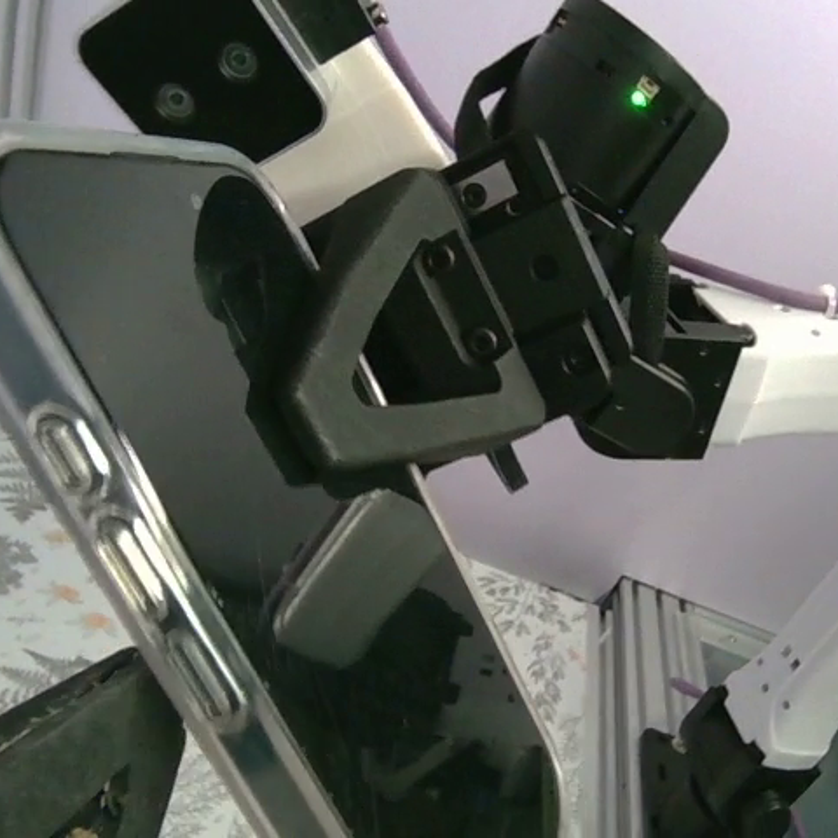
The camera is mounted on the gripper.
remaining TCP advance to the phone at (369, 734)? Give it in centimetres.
0.7 cm
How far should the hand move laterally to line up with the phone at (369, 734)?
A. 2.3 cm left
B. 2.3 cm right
A
